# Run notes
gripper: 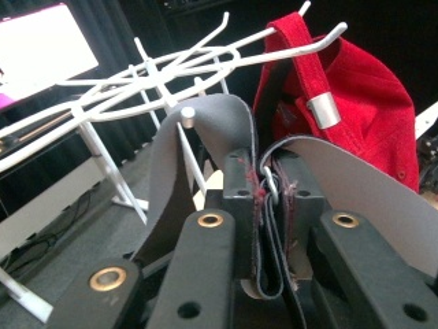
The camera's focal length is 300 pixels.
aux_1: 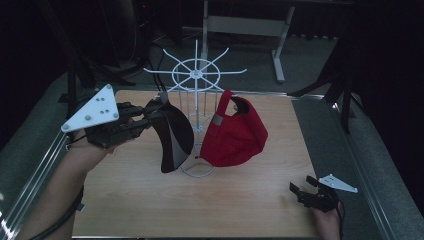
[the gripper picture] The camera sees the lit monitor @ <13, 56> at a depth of 1.45 m.
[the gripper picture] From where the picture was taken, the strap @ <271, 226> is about 0.09 m away.
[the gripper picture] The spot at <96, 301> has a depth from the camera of 0.05 m.
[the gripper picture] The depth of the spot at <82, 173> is 1.82 m.
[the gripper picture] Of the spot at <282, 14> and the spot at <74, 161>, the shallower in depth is the spot at <282, 14>.
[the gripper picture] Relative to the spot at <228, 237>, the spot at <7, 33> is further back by 1.36 m.
